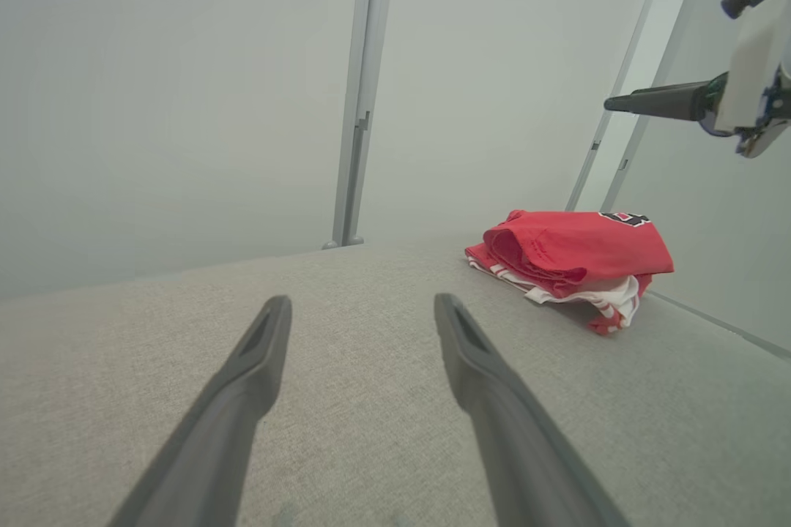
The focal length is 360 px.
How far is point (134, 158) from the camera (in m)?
0.48
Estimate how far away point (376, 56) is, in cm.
64.0
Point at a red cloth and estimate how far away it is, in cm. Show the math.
Location: (569, 249)
Edges: (466, 251), (670, 257)
Span in pixels = √((670 - 466)² + (257 - 251)²) = 204 px
Real span ≈ 20.9 cm
Depth = focal length · real span / span in pixels = 360 · 20.9 / 204 = 36.9 cm
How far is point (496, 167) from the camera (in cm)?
96.5
